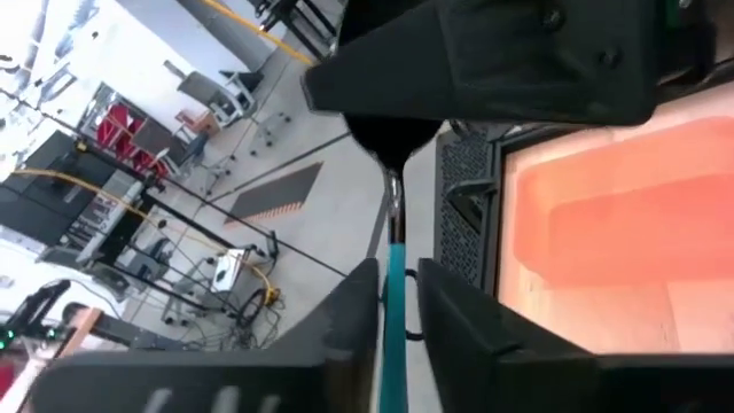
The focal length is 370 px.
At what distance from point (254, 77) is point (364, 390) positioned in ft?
20.62

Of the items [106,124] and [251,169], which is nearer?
[251,169]

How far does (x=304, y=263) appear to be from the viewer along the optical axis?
2.37m

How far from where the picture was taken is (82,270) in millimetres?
2186

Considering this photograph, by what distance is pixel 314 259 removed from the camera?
228.3 cm

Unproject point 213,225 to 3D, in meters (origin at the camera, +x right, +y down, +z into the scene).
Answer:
(-1.619, 0.159, 3.847)

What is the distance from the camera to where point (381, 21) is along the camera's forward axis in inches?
3.80

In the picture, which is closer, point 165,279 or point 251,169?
point 165,279

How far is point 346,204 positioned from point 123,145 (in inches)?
143.72

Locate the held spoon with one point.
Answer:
(395, 286)

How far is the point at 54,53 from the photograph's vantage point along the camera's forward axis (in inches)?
167.70

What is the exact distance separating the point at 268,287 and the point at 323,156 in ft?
3.97

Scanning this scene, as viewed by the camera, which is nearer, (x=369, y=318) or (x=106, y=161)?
(x=369, y=318)

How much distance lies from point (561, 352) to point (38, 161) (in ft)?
8.51

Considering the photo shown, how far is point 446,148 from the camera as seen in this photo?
1104 mm

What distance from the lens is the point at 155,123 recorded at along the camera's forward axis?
4.46 m

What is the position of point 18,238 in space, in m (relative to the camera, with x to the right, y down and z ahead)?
(-1.861, 0.148, 1.949)

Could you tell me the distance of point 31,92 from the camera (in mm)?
4197
